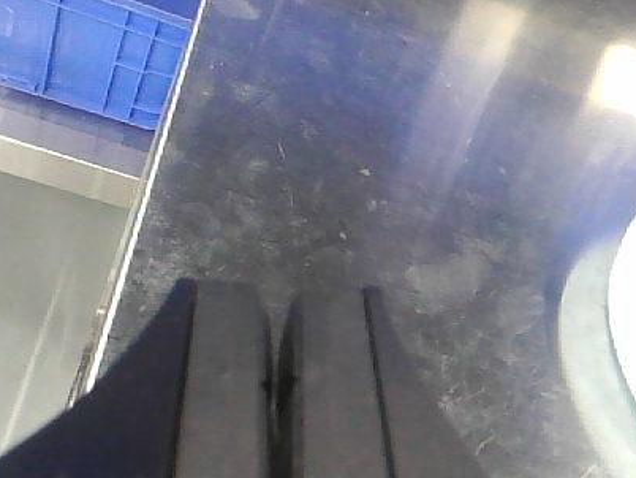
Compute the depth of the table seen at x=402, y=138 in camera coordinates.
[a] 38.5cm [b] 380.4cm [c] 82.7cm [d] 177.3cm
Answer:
a
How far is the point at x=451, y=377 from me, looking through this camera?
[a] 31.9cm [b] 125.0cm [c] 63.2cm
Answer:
a
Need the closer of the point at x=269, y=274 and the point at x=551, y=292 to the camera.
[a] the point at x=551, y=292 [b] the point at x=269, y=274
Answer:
b
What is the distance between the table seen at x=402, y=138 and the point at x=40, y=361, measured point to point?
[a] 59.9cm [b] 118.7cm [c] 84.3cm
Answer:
c
